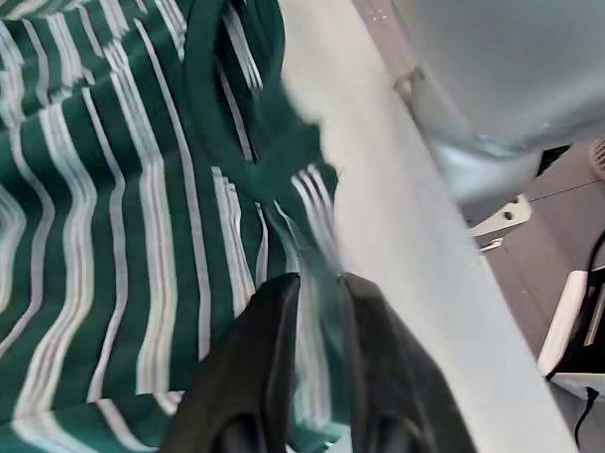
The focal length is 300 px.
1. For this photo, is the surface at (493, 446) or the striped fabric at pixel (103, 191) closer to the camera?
I'd say the surface at (493, 446).
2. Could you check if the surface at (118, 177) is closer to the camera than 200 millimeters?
Yes
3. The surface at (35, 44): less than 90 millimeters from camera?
No
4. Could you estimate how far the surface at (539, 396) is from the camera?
The surface at (539, 396) sits about 133 millimeters away.
